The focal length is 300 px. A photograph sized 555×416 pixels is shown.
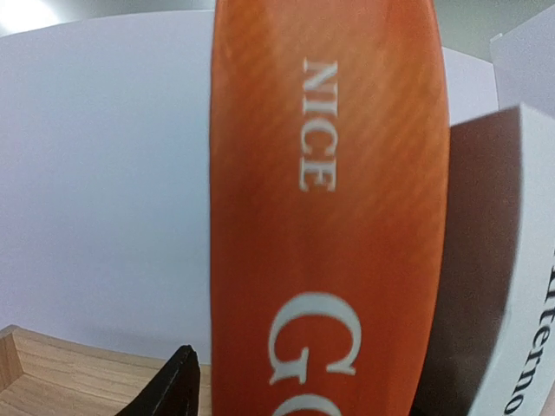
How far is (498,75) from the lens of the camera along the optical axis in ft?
1.32

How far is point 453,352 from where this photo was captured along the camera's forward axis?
60 millimetres

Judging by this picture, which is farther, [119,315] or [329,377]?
[119,315]

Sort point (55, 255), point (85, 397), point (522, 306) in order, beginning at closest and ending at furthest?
point (522, 306)
point (85, 397)
point (55, 255)

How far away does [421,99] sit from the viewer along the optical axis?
4.9 centimetres

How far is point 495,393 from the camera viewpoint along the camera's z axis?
0.05 m

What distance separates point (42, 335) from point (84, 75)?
377mm

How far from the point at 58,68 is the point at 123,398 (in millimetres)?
486

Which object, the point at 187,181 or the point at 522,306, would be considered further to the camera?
the point at 187,181

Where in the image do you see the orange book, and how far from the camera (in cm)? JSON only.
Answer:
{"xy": [329, 217], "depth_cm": 5.1}

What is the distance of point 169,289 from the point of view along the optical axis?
38.5cm

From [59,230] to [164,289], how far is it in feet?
0.62

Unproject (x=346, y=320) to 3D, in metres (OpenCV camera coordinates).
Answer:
(0.014, 0.021, 0.051)

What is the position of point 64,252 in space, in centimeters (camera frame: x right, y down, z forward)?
(-31.0, 6.6, 37.1)

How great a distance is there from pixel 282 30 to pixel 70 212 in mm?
440

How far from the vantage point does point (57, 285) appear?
36.9 centimetres

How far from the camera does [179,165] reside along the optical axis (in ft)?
1.27

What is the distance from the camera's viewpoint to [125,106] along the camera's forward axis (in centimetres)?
38.0
